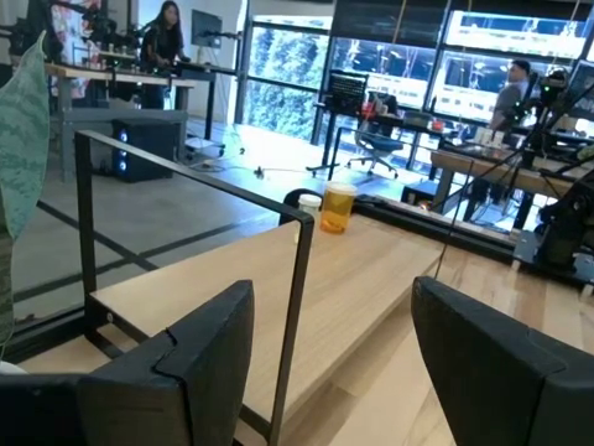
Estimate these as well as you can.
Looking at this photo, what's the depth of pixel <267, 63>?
444.4 centimeters
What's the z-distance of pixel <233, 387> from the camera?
8.4 centimeters
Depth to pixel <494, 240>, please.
74.9 centimeters
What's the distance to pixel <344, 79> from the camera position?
373.3 centimeters
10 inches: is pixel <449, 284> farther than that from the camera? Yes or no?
yes
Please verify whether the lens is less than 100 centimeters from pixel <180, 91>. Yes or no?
no
